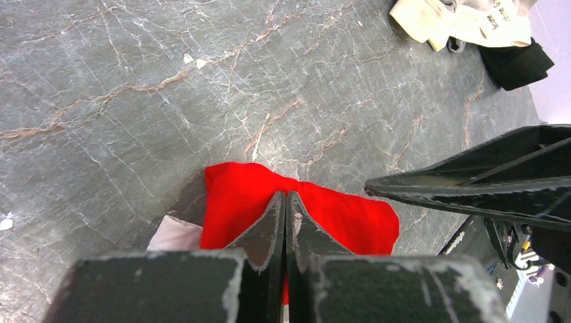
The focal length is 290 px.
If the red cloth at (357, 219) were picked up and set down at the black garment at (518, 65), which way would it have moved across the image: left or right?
right
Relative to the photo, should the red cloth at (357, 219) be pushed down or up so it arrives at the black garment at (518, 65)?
up
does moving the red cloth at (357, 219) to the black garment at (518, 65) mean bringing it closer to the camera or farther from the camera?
farther
